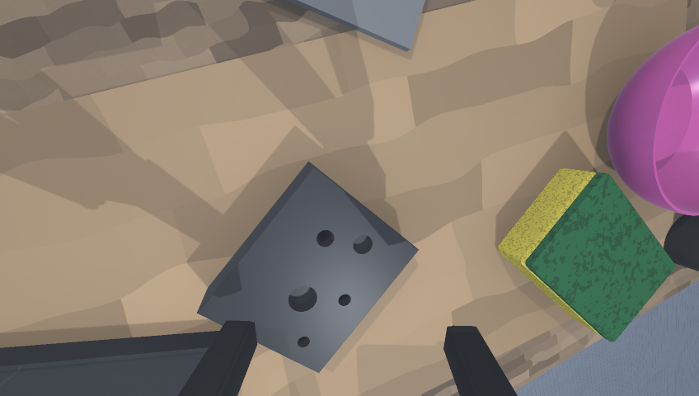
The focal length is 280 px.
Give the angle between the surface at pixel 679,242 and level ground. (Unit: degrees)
90
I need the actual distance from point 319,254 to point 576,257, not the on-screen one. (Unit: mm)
144
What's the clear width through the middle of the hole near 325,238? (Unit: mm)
8
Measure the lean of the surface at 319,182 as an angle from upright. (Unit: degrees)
90
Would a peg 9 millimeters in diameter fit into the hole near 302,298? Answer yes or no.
Yes.
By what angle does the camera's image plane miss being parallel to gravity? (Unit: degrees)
71
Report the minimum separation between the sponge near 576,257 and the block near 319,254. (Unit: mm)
66
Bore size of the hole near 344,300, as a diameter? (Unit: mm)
6
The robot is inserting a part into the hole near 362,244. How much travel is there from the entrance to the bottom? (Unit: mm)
5
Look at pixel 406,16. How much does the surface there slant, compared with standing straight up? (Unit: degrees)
90
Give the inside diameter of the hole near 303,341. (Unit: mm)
6
